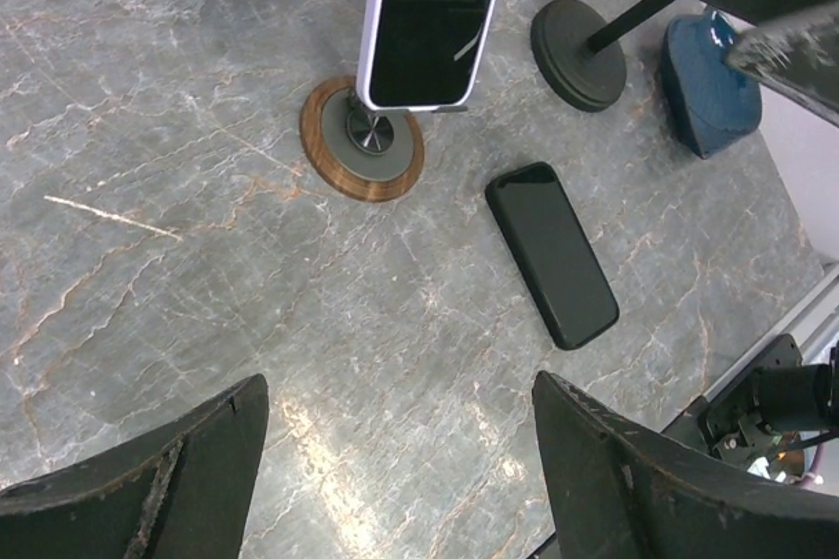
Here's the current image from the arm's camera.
1. Does the round stand at <368, 156> appear on the left or right relative to the tool tip?
left
2. Along the approach vector, what's the offset from the TCP to the round stand at <368, 156>? Measure in centimetres. Number only.
23.9
3. How far is the phone at <531, 207> beyond where the jaws currently end, along the gripper axis? Measure in centimetres. Number only.
26.3
4. Quick one: lateral offset from the jaws to the phone at <531, 207>? Measure in centimetres.
right 10.3
